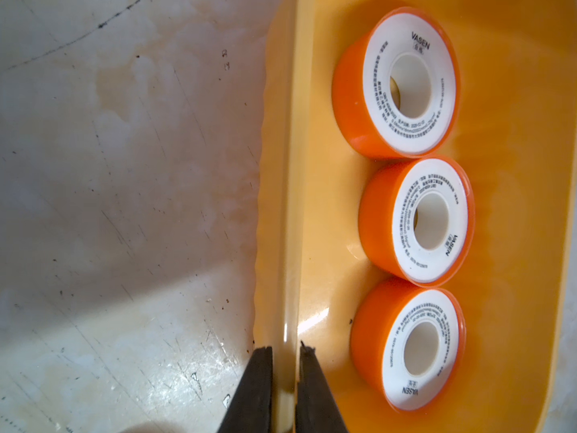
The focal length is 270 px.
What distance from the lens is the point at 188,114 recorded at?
12.0 cm

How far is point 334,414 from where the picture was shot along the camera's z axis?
0.218 feet

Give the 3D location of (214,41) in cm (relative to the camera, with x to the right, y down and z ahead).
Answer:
(-3.4, -7.5, 12.2)

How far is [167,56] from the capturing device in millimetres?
114

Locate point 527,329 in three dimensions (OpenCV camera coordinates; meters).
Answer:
(0.133, 0.059, 0.156)

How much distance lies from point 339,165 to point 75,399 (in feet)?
0.52

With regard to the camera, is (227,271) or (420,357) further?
(420,357)

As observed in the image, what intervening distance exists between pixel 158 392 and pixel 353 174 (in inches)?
5.67

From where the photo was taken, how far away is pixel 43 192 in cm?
10.0

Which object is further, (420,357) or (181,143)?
(420,357)

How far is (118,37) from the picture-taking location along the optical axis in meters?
0.11

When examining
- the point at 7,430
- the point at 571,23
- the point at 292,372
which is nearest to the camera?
the point at 292,372

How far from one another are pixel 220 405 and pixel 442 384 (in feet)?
0.44

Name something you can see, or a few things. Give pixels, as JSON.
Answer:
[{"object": "shallow orange-yellow plastic storage box", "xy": [283, 190]}]

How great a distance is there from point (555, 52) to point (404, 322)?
0.510ft

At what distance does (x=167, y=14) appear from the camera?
112 millimetres

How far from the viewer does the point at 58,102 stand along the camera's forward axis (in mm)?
99

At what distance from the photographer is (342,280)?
161mm
